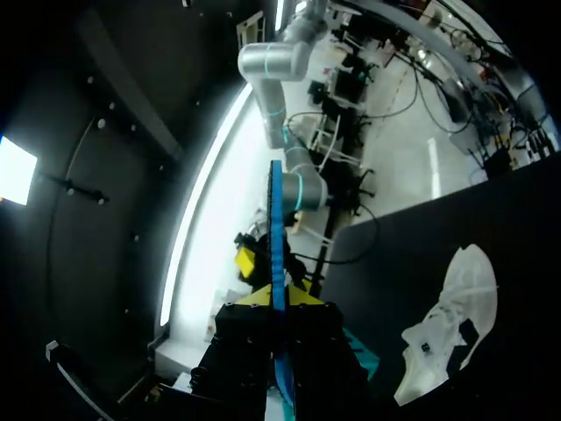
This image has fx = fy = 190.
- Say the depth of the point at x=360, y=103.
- Approx. 3.11 m.
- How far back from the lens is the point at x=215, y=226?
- Approx. 3.18 m.
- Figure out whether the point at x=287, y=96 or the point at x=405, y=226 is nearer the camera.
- The point at x=405, y=226.
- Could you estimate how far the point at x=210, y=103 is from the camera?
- Approx. 3.25 m.
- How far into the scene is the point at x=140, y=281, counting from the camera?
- Approx. 2.59 m.
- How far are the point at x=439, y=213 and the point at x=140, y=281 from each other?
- Approx. 3.98 m.
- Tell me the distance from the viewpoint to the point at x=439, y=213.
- Approx. 0.29 m.
